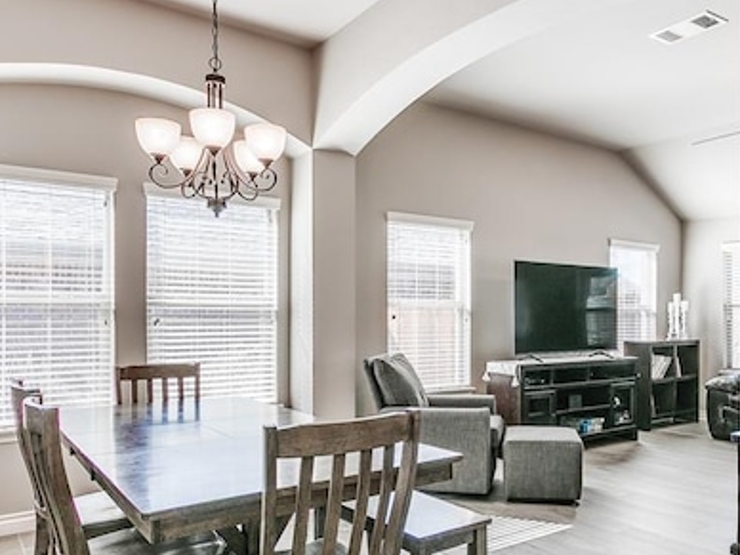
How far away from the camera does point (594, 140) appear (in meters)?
6.77

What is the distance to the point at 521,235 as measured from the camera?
633cm

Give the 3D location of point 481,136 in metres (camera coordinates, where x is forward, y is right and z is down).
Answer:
(6.10, 1.08, -1.34)

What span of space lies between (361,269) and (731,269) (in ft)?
16.0

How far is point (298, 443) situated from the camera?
5.42ft

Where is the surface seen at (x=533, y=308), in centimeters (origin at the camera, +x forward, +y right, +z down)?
(609, 159, 30)

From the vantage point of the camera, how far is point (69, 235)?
425 cm

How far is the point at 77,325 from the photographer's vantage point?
424 cm

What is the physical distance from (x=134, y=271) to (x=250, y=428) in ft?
6.29

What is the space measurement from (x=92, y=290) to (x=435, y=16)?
2698mm

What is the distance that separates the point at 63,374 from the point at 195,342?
82 cm

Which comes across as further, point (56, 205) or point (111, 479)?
point (56, 205)

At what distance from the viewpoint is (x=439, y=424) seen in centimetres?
432

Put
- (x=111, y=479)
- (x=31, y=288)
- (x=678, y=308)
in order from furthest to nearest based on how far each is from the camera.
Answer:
(x=678, y=308), (x=31, y=288), (x=111, y=479)

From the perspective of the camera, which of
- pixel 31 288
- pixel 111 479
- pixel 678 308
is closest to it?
pixel 111 479

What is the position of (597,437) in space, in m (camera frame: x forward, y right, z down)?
(6.02, 2.22, 1.56)

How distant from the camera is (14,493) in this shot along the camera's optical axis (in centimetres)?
406

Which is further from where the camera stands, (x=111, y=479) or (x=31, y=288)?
(x=31, y=288)

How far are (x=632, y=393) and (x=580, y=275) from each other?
130 cm

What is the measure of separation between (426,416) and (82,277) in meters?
2.37

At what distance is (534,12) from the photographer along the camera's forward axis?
3126mm

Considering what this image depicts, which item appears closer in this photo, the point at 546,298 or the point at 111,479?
the point at 111,479

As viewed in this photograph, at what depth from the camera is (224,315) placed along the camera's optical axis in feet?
15.6
